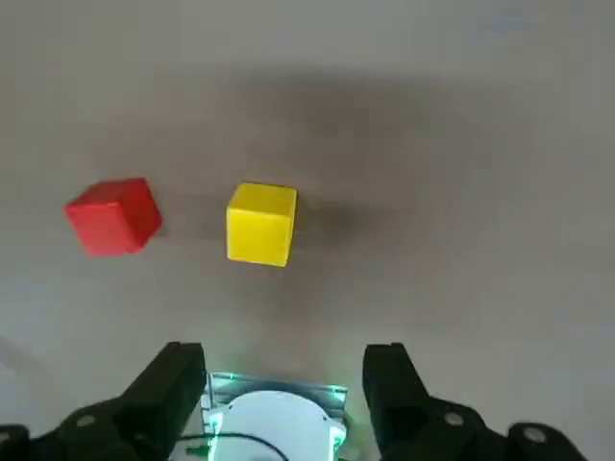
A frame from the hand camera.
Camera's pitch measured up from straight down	32°
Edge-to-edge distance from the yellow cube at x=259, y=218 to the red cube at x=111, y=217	7 centimetres
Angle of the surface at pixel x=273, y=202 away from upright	1°
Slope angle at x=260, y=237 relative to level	2°
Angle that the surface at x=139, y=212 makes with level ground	89°
